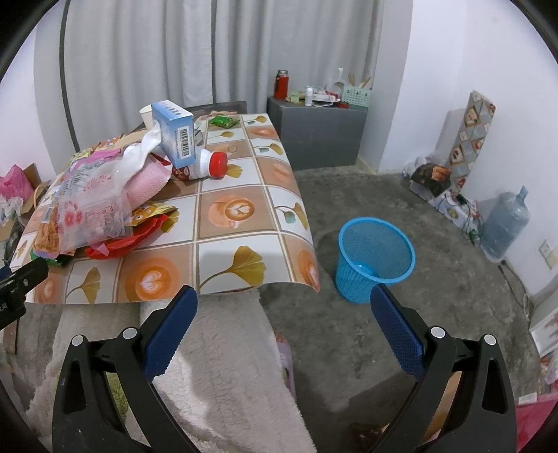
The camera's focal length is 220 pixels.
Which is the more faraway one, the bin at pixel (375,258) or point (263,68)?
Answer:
point (263,68)
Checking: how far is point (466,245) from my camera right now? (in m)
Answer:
about 0.894 m
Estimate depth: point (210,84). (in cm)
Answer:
about 92.3 cm
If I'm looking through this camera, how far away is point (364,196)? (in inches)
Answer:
about 44.0 in
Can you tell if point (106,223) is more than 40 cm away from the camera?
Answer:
no
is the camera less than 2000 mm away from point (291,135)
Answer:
yes
